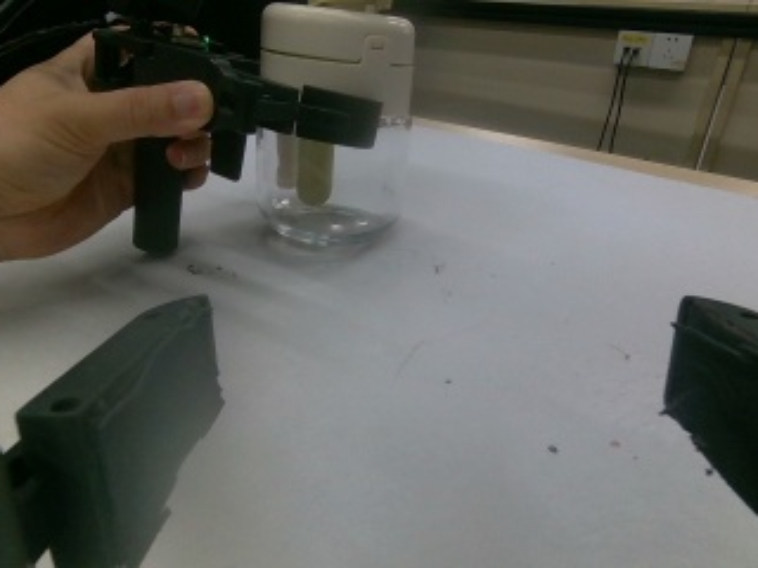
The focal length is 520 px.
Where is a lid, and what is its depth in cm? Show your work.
Location: (313, 31)
Edges: (264, 27), (413, 43)
Size in the image = sqrt((413 - 264)^2 + (43 - 27)^2) = 150 px
Physical size: about 7.2 cm
Depth = focal length * physical size / size in the image = 520 * 7.2 / 150 = 25.0 cm
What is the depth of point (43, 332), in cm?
22.8
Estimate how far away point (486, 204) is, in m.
0.348
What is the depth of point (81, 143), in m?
0.204
